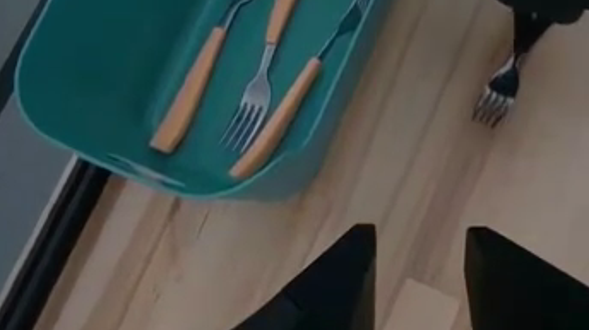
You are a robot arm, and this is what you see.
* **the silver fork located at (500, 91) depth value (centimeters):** 38.7
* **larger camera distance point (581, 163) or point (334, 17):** point (334, 17)
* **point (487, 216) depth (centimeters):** 37.5
